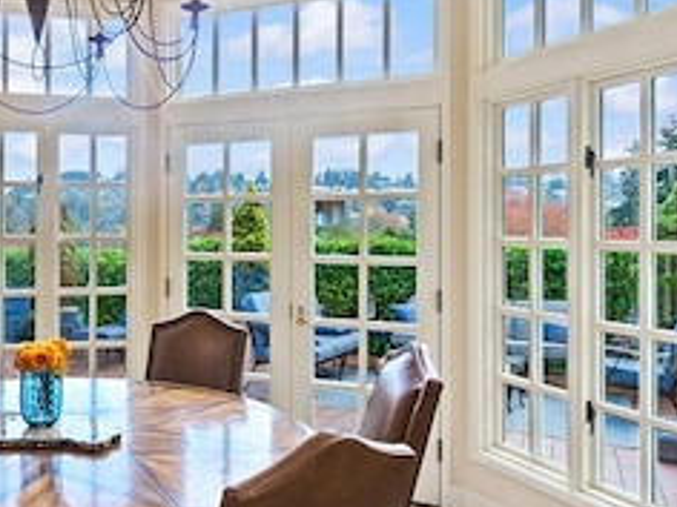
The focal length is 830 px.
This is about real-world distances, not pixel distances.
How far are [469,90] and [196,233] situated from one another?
153cm

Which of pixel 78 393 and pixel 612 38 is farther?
pixel 612 38

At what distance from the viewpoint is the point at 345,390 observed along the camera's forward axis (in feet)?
13.7

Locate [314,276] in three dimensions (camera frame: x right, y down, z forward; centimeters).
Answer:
(-15, 11, 420)

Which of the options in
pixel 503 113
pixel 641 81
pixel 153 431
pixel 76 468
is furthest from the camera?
pixel 503 113

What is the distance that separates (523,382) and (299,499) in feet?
8.14

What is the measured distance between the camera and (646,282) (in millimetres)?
3269

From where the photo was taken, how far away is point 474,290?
3.90m

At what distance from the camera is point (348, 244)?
414cm

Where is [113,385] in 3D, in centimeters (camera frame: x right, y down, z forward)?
(-79, 47, 284)

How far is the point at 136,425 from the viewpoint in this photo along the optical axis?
2364mm

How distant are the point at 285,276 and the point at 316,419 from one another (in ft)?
2.35

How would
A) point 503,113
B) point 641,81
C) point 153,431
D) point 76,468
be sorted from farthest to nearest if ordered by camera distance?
point 503,113 → point 641,81 → point 153,431 → point 76,468

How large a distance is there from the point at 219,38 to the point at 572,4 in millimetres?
1722

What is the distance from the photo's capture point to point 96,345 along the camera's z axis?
446cm

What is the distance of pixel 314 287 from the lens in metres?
4.20

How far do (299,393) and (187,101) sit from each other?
1619 mm

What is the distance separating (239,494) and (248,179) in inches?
119

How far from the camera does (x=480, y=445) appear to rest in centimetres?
397

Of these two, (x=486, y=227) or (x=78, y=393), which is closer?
(x=78, y=393)

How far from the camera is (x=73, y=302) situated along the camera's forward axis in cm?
441

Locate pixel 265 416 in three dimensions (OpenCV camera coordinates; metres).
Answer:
(-0.24, 0.49, 2.54)

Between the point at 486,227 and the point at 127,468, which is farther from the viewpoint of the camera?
the point at 486,227
